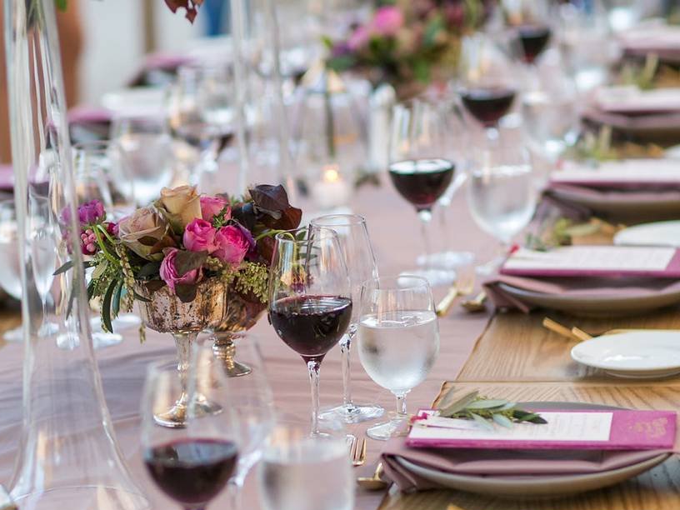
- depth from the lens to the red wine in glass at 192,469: 1.60 m
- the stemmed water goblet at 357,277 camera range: 2.01 m
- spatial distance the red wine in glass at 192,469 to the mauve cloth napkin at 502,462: 0.36 m
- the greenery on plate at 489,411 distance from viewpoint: 1.88 m
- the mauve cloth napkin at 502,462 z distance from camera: 1.80 m
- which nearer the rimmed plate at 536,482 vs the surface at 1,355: the rimmed plate at 536,482
